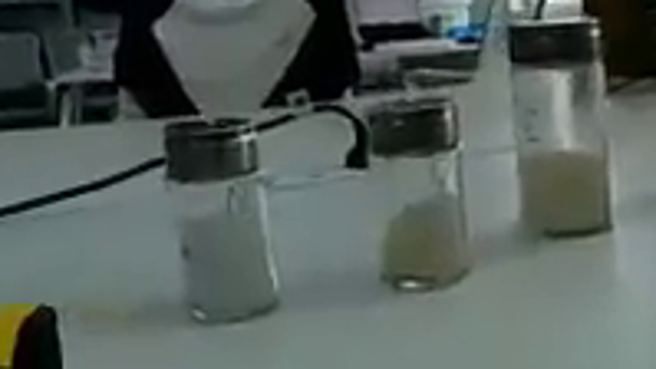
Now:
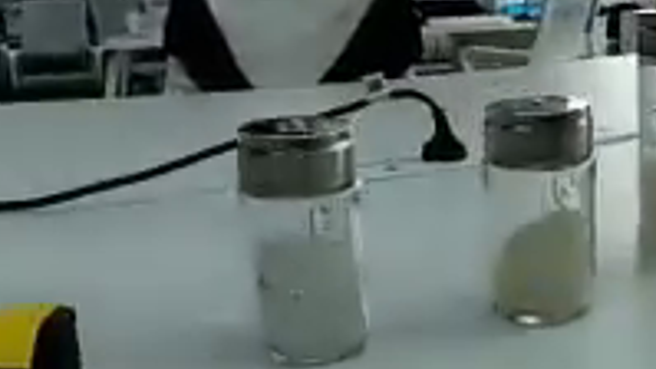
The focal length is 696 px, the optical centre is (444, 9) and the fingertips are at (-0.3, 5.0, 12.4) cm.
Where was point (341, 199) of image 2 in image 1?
[249, 180]
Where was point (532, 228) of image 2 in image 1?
[413, 208]
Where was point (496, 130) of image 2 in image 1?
[378, 125]
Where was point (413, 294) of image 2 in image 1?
[317, 266]
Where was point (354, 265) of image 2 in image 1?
[262, 237]
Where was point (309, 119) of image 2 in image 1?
[232, 122]
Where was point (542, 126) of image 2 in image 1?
[413, 120]
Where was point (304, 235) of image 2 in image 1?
[222, 214]
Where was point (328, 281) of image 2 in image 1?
[241, 251]
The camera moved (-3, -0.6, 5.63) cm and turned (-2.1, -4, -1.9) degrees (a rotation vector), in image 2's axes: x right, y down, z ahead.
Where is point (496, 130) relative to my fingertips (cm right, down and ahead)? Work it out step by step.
Same point in image 1: (378, 125)
Lens distortion: small
With the camera's turn undone = (378, 125) rotated by (2.1, 4, 1.9) degrees = (424, 97)
Shift in x = 424 - 496 = -72 px
Pixels from centre = 424 - 444 = -20 px
Depth = (focal length * move right - pixels from centre * move ahead) / shift = (696 * (-3) - (-20) * 5.63) / (-72) = (-2088 - (-112.6)) / (-72) = -1975.4 / (-72) = 27.4 cm
Right of the camera = (x - centre x) * depth / focal length = (496 - 444) * 27.4 / 696 = 2.0 cm
Down from the camera = (y - centre y) * depth / focal length = (130 - 9) * 27.4 / 696 = 4.8 cm
From the fingertips = (right, down, depth) - fingertips = (2.0, 4.8, 27.4) - (-0.3, 5.0, 12.4) = (2.3, -0.2, 15.0) cm
Between the fingers? no
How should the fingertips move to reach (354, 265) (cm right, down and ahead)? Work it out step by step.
Same point in image 1: (262, 237)
Lens distortion: significant, but it mostly cancels in the depth
With the camera's turn undone = (262, 237) rotated by (2.1, 4, 1.9) degrees = (308, 201)
Shift in y = 201 - 265 = -64 px
Pixels from centre = 201 - 9 = 192 px
Depth = (focal length * move down - pixels from centre * move ahead) / shift = (696 * (-0.6) - 192 * 5.63) / (-64) = (-417.6 - 1080.96) / (-64) = -1498.56 / (-64) = 23.4 cm
Right of the camera: about -3.2 cm
Down from the camera: about 9.1 cm
From the fingertips = (right, down, depth) - fingertips = (-3.2, 9.1, 23.4) - (-0.3, 5.0, 12.4) = (-2.9, 4.1, 11.0) cm
Between the fingers? no
